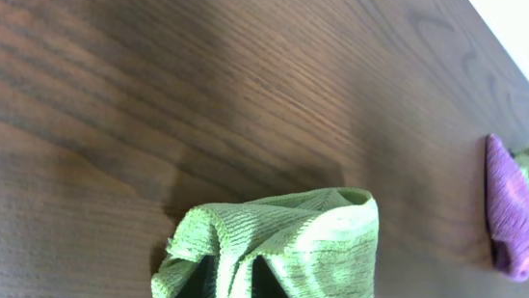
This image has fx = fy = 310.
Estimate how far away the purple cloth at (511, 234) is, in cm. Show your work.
Real size ~ 16.9 cm
Endpoints: (510, 155), (513, 279)
Size in pixels = sqrt((513 - 510)**2 + (279 - 155)**2) = 124 px
Depth = focal length * real size / size in pixels = 310 * 16.9 / 124 = 42.2 cm
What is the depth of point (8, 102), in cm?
13.3
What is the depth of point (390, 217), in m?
0.31
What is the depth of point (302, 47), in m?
0.24
